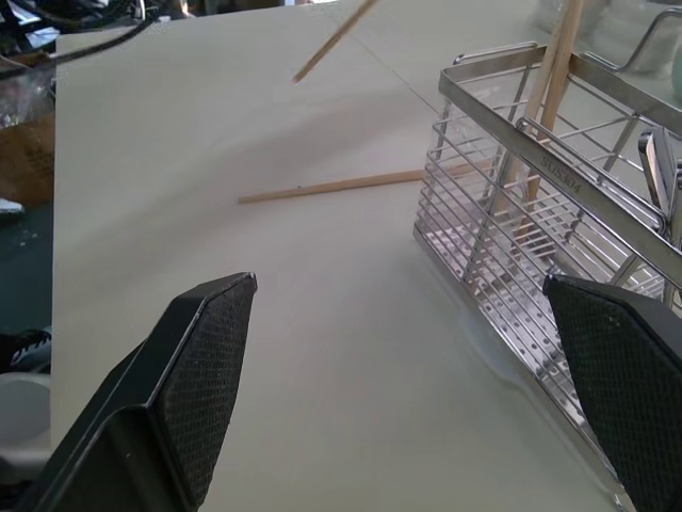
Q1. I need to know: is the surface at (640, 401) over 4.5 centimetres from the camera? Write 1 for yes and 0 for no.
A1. 1

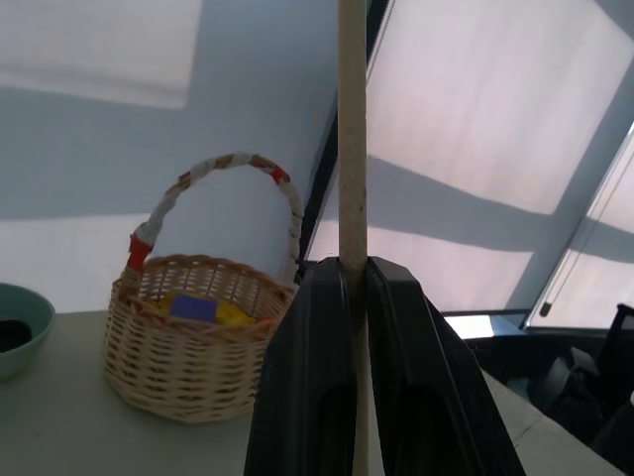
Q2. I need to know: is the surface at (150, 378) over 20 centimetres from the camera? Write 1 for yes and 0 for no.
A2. 1

